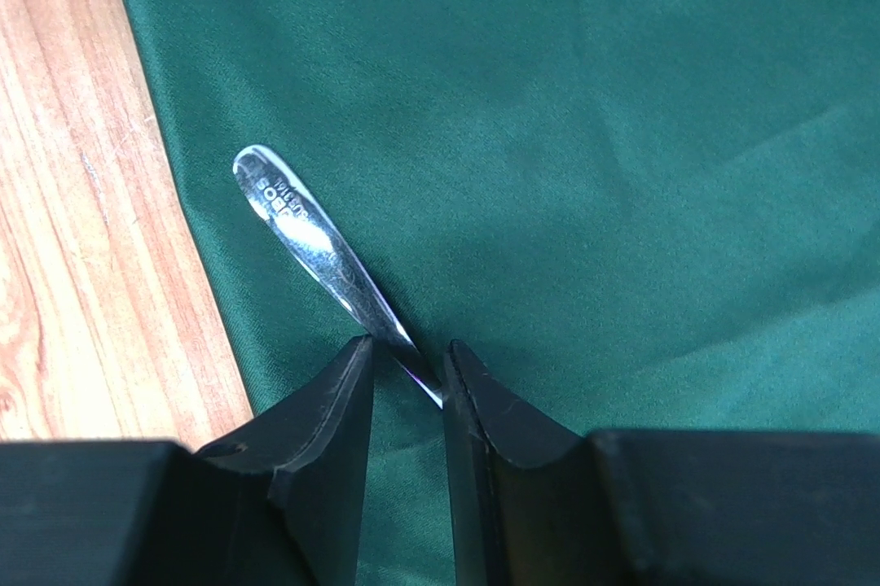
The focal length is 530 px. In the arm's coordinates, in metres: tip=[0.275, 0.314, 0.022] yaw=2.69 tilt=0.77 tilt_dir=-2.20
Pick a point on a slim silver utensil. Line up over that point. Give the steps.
Slim silver utensil: pixel (309, 232)
Going straight down, the gripper lands at: (403, 349)
Error right in the image ~ -0.026 m
Error up in the image ~ 0.033 m
Image right, in the arm's axes = (cos(yaw), sin(yaw)) = (cos(2.69), sin(2.69)) = (-0.900, 0.436)
Image up, in the arm's axes = (-sin(yaw), cos(yaw)) = (-0.436, -0.900)
Move = error right * image right + error up * image up = -0.026 * (-0.900, 0.436) + 0.033 * (-0.436, -0.900) = (0.009, -0.041) m
New position = tip + move = (0.275, 0.314) + (0.009, -0.041) = (0.284, 0.273) m
Distance to move = sqrt(0.009**2 + (-0.041)**2) = 0.042 m
Lined up before moving (within 0.02 m)? 0.042 >= 0.02, so no
